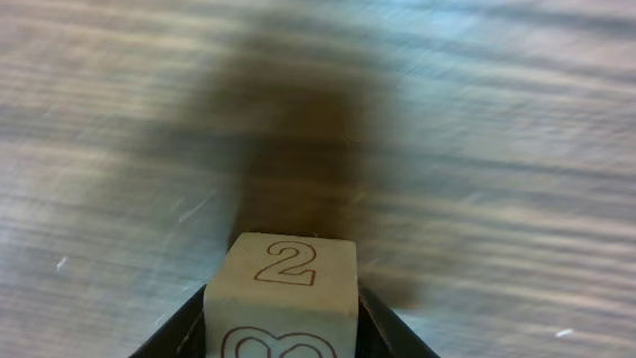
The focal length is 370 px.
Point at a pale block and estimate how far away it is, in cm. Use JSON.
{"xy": [281, 291], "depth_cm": 7.2}
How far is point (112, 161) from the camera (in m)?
0.101
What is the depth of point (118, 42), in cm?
9.4
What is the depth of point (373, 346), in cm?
7.1
